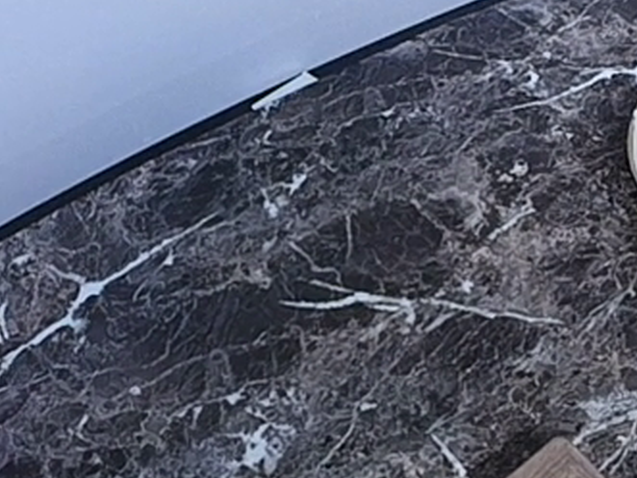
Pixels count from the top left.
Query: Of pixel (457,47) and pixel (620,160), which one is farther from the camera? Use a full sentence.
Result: Given pixel (620,160) and pixel (457,47), the farther one from the lens is pixel (457,47).
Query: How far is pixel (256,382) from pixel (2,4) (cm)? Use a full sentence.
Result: The Euclidean distance from pixel (256,382) to pixel (2,4) measures 28.7cm.
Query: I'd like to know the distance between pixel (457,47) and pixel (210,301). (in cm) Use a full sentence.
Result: A straight line from pixel (457,47) to pixel (210,301) would be 31.0cm long.
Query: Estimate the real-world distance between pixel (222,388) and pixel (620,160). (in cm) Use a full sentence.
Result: The 3D distance between pixel (222,388) and pixel (620,160) comes to 32.6cm.
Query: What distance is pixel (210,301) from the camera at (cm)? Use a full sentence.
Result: Pixel (210,301) has a depth from the camera of 41.0cm.
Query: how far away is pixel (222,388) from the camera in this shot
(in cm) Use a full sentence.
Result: Along the camera's viewing axis, pixel (222,388) is 37.3cm out.
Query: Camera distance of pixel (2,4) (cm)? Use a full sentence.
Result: From the lens, pixel (2,4) is about 37.4cm away.
